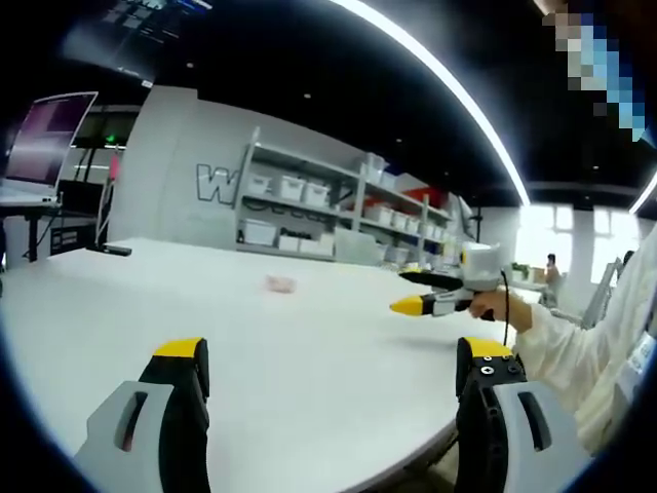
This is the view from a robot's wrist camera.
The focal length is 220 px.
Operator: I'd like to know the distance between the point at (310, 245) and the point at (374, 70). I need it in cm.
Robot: They're about 234.1 cm apart.
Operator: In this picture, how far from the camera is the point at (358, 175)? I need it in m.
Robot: About 2.878 m.
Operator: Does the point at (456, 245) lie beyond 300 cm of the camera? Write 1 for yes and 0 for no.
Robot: 1
